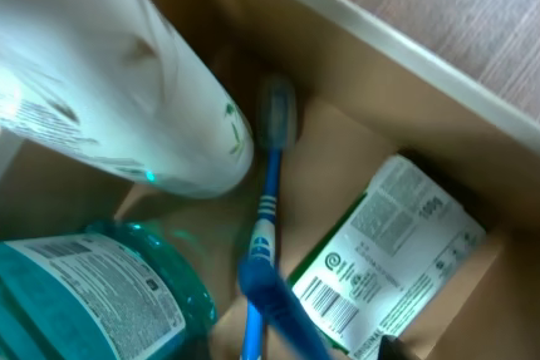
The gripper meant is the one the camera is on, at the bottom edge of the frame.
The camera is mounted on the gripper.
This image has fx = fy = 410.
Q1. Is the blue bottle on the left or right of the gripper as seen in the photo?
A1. Left!

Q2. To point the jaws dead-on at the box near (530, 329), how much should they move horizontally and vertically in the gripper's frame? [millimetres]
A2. It's 88 millimeters right and 34 millimeters down in the gripper's frame.

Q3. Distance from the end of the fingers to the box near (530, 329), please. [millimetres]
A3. I estimate 105 millimeters.

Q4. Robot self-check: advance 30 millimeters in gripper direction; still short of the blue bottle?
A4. no

